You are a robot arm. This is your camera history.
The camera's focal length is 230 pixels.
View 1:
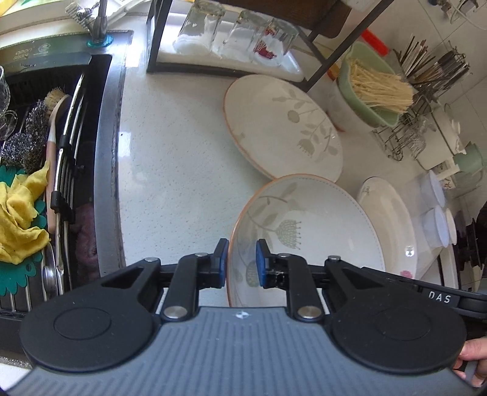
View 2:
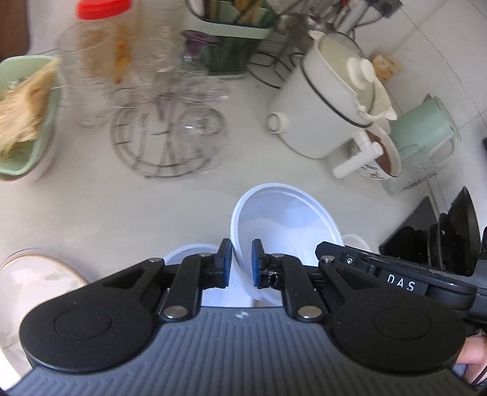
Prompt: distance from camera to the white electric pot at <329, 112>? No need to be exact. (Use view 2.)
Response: Estimated at 13 in.

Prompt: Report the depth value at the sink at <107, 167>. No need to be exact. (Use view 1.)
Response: Roughly 8 in.

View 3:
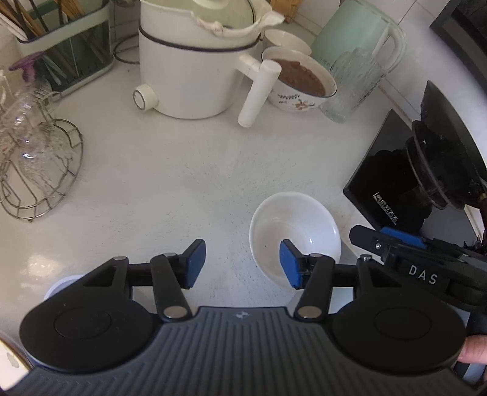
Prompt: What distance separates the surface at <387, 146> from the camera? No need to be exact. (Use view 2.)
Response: Its depth is about 20 in.

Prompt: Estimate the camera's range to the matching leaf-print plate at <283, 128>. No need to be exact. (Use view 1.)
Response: Approximately 12 in.

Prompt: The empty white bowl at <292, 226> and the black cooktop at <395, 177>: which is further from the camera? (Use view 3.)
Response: It would be the black cooktop.

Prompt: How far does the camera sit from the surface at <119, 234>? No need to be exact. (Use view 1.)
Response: About 7 in.

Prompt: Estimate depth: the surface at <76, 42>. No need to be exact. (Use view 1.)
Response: Roughly 9 in.

